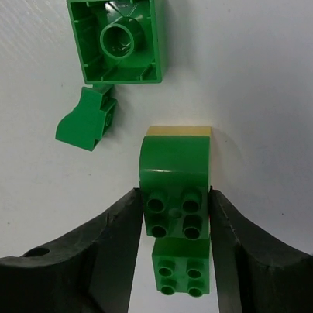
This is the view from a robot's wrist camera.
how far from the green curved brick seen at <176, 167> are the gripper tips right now 2.0 centimetres
